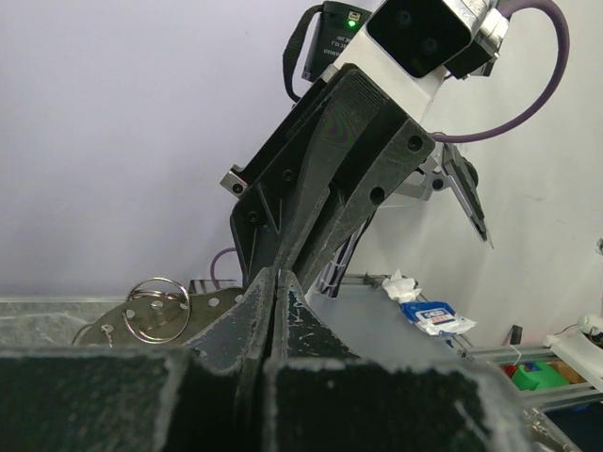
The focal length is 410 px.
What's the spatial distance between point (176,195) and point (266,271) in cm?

60.6

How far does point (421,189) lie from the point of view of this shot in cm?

85.0

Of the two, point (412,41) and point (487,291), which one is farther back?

point (487,291)

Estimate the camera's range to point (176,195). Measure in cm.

70.6

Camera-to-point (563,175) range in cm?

127.4

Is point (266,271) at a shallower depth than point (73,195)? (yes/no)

Yes.

